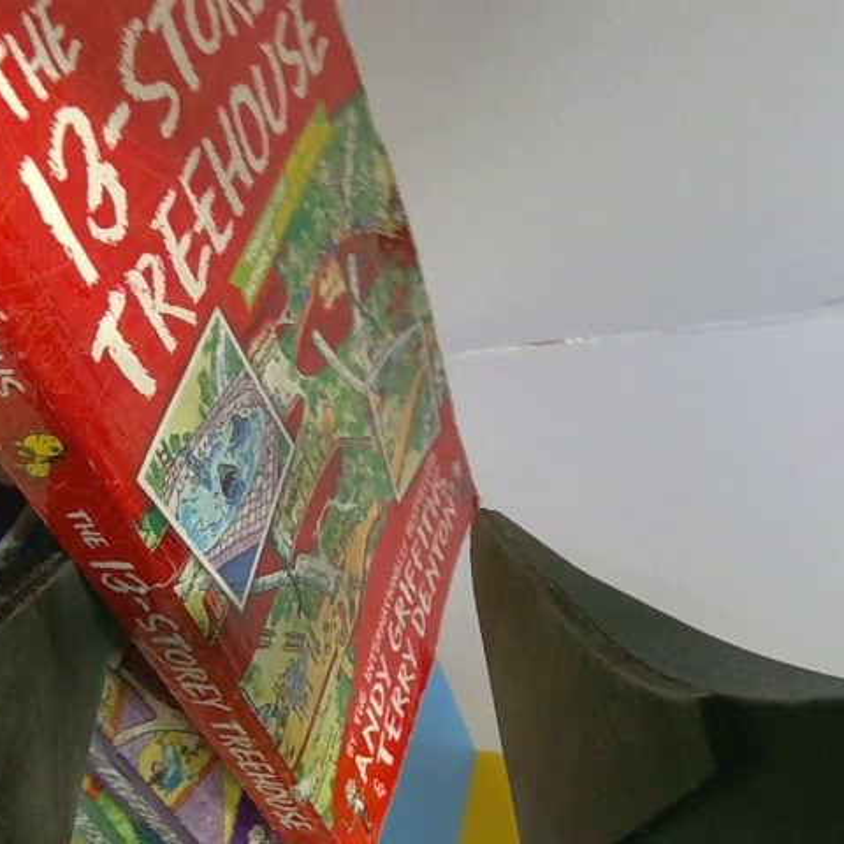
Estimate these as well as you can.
> in the photo, which way should the gripper shift sideways to get out of the way of the red book?
right
> Suppose the gripper extends 3 cm forward. Do the fingertips end up beyond the point level with the red book?
Yes
